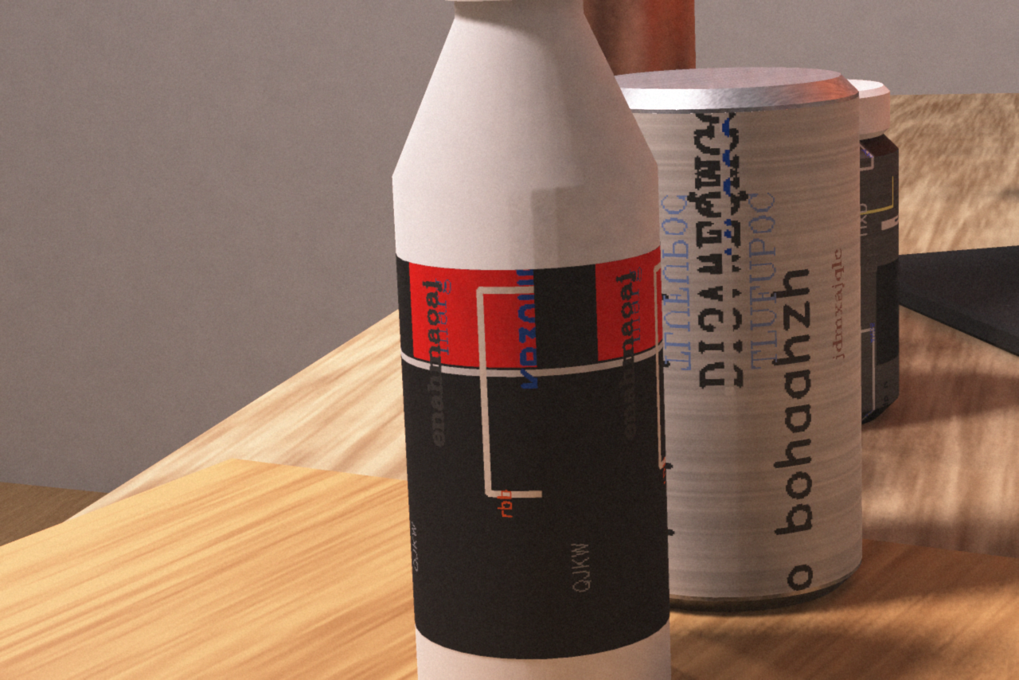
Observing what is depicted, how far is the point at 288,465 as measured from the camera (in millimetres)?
647

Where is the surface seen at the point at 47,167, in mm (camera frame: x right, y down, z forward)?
(-821, -306, 3773)

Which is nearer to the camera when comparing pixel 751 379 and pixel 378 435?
pixel 751 379

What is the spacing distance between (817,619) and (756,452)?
42 mm

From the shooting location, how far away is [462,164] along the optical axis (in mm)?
412

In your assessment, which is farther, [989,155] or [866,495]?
[989,155]

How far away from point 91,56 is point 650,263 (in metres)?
3.376

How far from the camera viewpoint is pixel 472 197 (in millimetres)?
411

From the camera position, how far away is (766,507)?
1.599 feet

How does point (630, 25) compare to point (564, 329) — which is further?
point (630, 25)

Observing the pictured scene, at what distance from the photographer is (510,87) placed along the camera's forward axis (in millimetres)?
413

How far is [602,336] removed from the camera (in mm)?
418

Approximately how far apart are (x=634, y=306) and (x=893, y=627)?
0.112 m

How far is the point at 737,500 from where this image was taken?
1.595 feet

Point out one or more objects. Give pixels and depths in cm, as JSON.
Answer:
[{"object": "can", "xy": [758, 330], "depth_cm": 47.9}]

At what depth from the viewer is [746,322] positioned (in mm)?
478

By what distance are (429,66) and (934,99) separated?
5.919ft

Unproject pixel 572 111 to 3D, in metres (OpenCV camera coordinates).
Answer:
(0.012, -0.045, 0.414)
